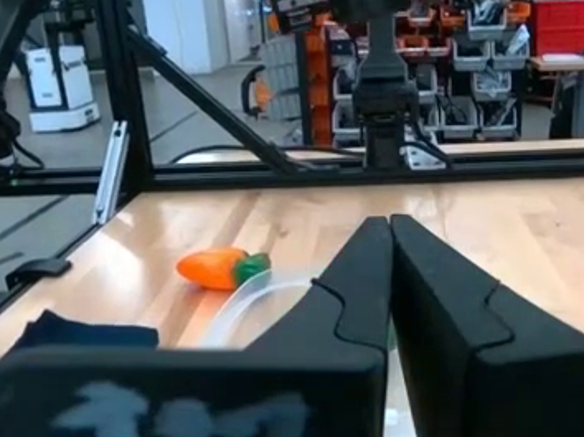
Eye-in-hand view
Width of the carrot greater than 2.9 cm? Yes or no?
Yes.

